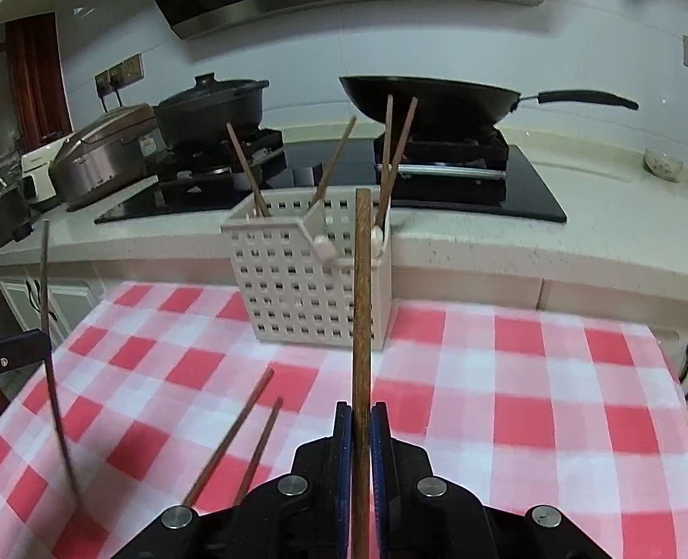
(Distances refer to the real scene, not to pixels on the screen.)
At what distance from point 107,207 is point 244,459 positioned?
2.338 feet

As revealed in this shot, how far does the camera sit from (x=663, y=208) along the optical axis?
1.461 feet

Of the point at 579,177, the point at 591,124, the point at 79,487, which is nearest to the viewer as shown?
the point at 79,487

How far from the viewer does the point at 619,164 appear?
0.683 m

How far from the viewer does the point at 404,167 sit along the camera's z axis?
1.825 ft

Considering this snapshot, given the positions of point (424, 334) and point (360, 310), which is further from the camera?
point (424, 334)

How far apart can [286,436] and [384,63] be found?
0.857m

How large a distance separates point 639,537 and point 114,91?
1.594 metres

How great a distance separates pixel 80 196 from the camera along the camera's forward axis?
2.517 ft

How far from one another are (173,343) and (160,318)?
0.239 feet

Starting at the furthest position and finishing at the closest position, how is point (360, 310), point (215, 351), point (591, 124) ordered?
point (591, 124), point (215, 351), point (360, 310)

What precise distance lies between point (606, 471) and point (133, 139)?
110.3 cm

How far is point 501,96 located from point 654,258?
0.308 meters

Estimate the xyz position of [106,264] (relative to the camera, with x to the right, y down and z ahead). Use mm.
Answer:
(-439, -40, 580)

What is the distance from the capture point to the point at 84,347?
429mm

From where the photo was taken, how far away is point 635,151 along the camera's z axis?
68.4cm

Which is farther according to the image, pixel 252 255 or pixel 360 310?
pixel 252 255

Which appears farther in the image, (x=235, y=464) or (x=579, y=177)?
(x=579, y=177)

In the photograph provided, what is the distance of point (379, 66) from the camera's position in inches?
31.74

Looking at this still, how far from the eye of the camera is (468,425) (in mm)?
277

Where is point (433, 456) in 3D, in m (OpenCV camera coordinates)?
(0.070, 0.137, 0.257)

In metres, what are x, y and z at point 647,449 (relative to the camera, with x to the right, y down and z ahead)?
(0.268, 0.140, 0.214)

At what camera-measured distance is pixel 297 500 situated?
70 millimetres
